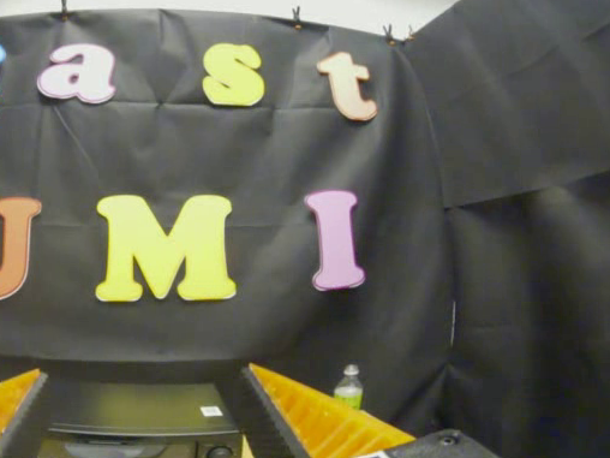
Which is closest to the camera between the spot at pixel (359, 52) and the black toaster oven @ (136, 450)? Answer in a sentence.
It's the black toaster oven @ (136, 450).
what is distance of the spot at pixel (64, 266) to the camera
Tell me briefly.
Looks like 826 mm.
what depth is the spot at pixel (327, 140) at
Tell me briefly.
1195 mm, roughly.
